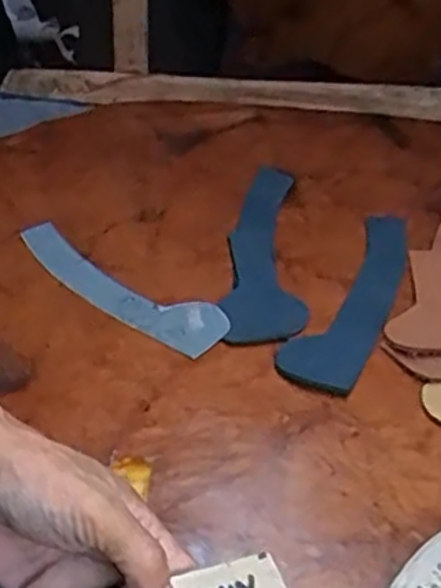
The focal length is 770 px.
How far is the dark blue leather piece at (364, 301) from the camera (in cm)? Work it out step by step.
Opposite edges: (405, 221), (294, 381)
Real span: about 15.1 cm
Span in the image = sqrt((405 - 294)^2 + (381 - 221)^2) = 195 px
Depth = focal length * real span / span in the image = 770 * 15.1 / 195 = 59.6 cm
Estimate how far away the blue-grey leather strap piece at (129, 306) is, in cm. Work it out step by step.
Opposite edges: (20, 235), (223, 337)
Real span: about 18.2 cm
Span in the image = sqrt((223 - 20)^2 + (337 - 235)^2) = 227 px
Depth = focal length * real span / span in the image = 770 * 18.2 / 227 = 61.7 cm
